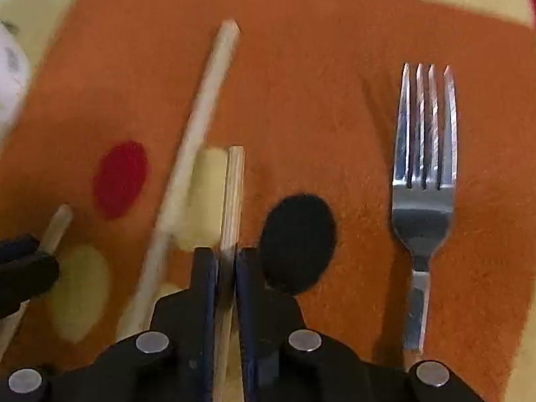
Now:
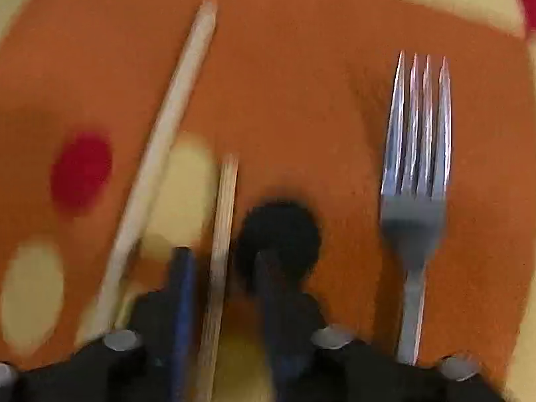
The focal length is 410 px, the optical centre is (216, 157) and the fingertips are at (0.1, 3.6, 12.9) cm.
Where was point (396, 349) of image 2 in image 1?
[402, 342]
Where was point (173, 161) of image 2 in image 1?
[204, 165]
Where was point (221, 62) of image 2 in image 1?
[244, 69]
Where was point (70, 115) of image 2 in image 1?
[108, 127]
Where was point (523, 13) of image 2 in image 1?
[531, 3]
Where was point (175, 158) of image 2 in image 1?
[205, 163]
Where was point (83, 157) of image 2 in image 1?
[121, 165]
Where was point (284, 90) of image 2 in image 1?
[302, 94]
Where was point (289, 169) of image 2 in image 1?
[308, 170]
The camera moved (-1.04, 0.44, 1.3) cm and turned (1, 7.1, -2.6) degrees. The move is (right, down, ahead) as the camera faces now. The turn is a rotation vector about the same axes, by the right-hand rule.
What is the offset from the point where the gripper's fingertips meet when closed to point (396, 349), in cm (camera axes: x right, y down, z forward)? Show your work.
Match in image 1: (402, 342)
Lens distortion: noticeable, but triangulation still works here
With the camera's turn undone = (402, 342) rotated by (-1, -7.1, 2.6) degrees = (337, 349)
Shift in x = 337 - 396 = -59 px
Pixels from centre = 337 - 216 = 121 px
Depth = (focal length · move right - pixels from centre · move ahead) / shift = (410 · (-1.04) - 121 · 1.3) / (-59) = (-426.4 - 157.3) / (-59) = -583.7 / (-59) = 9.9 cm
Right of the camera ≈ 5.1 cm
Down from the camera ≈ 5.4 cm
Offset = (right, down, depth) - fingertips = (5.1, 5.4, 9.9) - (0.1, 3.6, 12.9) = (5.0, 1.8, -3.0) cm
Between the fingers? maybe
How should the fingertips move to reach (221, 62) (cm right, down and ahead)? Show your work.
Match in image 1: (244, 69)
Lens distortion: small
With the camera's turn undone = (244, 69) rotated by (-1, -7.1, 2.6) degrees = (197, 77)
Shift in x = 197 - 221 = -24 px
Pixels from centre = 197 - 216 = -19 px
Depth = (focal length · move right - pixels from centre · move ahead) / shift = (410 · (-1.04) - (-19) · 1.3) / (-24) = (-426.4 - (-24.7)) / (-24) = -401.7 / (-24) = 16.7 cm
Right of the camera = (x - centre x) · depth / focal length = (221 - 216) · 16.7 / 410 = 0.2 cm
Down from the camera = (y - centre y) · depth / focal length = (62 - 157) · 16.7 / 410 = -3.9 cm
Offset = (right, down, depth) - fingertips = (0.2, -3.9, 16.7) - (0.1, 3.6, 12.9) = (0.1, -7.5, 3.8) cm
Between the fingers? no
